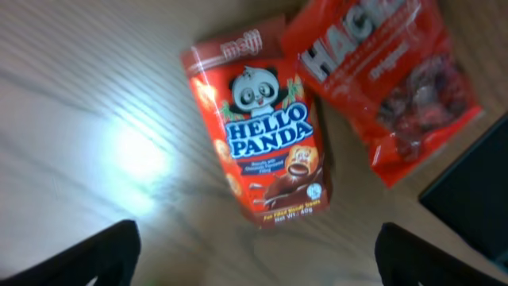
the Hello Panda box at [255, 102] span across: 74 millimetres
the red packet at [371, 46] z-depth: 163 millimetres
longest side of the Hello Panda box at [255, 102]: 137 millimetres
